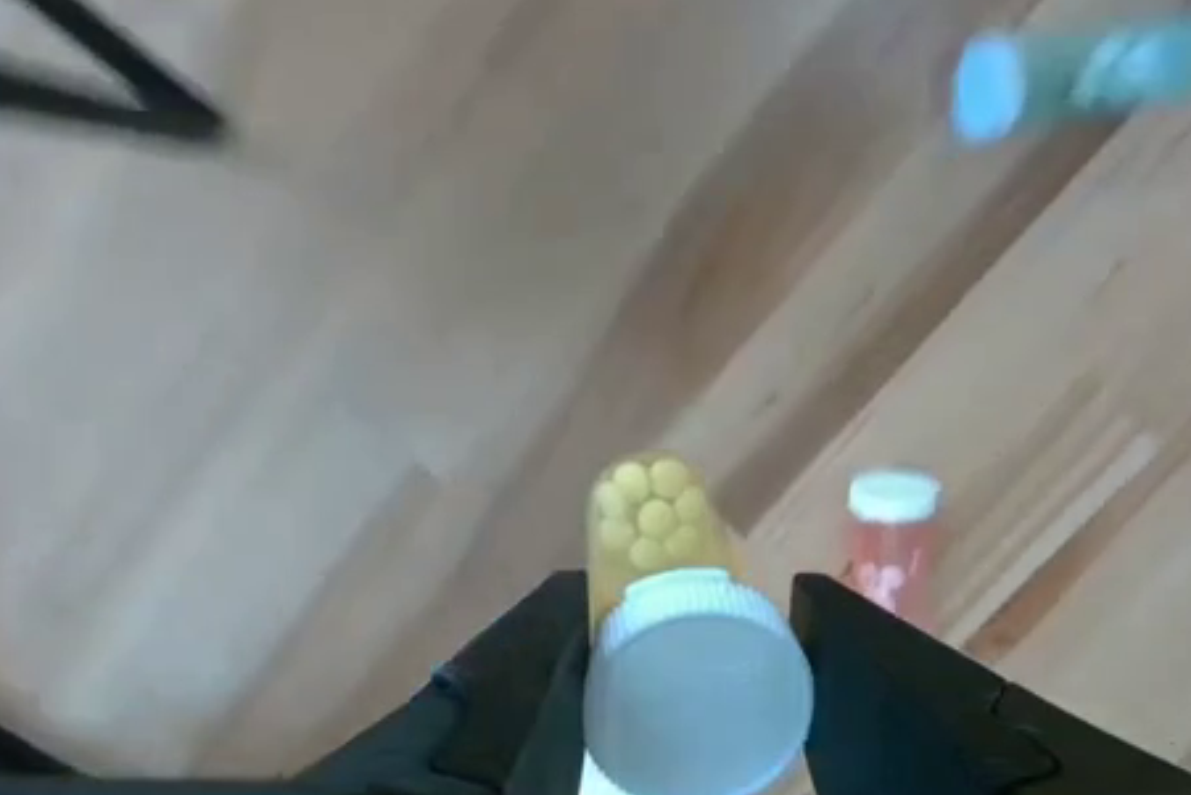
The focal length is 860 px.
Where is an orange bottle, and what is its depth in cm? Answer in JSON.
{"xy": [893, 495], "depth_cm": 26.8}
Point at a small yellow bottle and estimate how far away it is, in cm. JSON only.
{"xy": [701, 685], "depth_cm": 8.9}
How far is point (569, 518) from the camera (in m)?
0.286
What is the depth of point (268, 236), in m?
0.258
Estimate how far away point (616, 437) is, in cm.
27.7
